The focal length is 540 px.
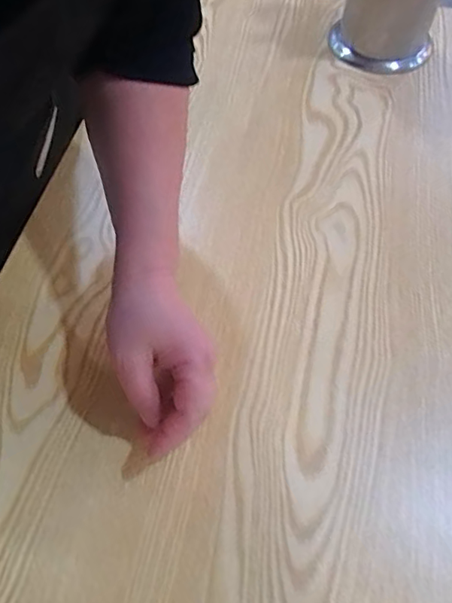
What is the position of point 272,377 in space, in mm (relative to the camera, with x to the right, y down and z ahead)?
(35, 57, 434)

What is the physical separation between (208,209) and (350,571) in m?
0.304

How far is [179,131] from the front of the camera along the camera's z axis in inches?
14.92

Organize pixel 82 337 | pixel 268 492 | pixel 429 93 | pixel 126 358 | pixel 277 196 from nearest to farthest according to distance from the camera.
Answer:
1. pixel 126 358
2. pixel 268 492
3. pixel 82 337
4. pixel 277 196
5. pixel 429 93

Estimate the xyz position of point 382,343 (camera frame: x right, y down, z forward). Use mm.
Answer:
(123, 32, 452)

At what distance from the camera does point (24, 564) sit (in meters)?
0.362

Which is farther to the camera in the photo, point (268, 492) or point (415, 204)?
point (415, 204)

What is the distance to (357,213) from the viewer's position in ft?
1.705

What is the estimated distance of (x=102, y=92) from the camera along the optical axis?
1.160 feet

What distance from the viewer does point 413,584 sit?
375 mm

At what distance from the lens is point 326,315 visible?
46.4cm

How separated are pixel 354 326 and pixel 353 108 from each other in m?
0.268

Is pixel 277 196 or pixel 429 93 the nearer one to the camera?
pixel 277 196

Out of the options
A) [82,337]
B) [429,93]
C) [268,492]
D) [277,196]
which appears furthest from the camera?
[429,93]

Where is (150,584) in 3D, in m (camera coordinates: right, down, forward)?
(-0.050, 0.178, 0.363)

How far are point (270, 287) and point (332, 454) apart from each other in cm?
14.1

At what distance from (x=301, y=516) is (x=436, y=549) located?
8.7 cm

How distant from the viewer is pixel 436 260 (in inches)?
19.66

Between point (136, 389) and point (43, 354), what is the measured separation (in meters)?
0.113

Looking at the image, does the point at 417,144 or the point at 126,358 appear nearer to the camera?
the point at 126,358

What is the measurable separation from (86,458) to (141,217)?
0.178m

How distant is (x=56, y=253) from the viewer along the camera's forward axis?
0.477 metres

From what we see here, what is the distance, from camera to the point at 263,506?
1.277ft
